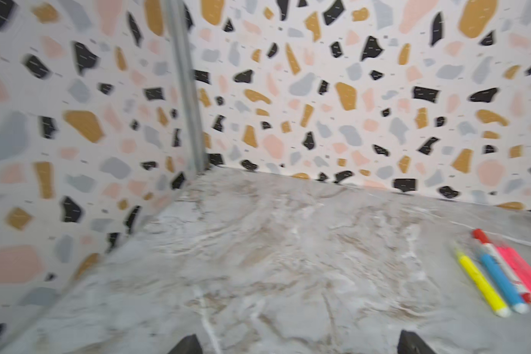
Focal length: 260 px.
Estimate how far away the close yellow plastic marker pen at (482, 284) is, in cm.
37.4
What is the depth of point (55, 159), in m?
0.372
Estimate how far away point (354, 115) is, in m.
0.579
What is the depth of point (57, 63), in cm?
36.2
